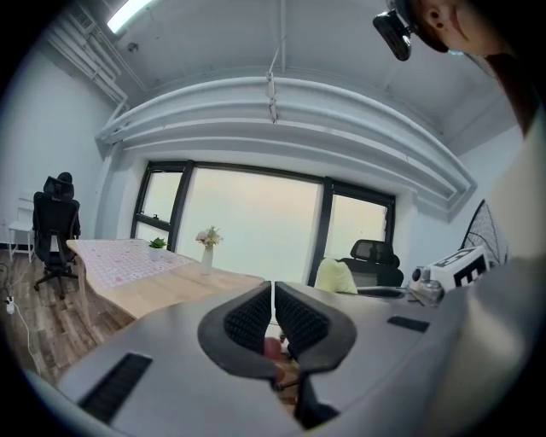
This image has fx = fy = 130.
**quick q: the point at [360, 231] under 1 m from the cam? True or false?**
False

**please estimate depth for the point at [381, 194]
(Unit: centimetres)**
125.2 cm

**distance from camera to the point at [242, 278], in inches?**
34.8 in

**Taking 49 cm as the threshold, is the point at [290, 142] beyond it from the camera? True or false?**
True

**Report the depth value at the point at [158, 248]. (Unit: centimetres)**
72.9 cm

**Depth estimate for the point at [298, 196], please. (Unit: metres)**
1.386 m

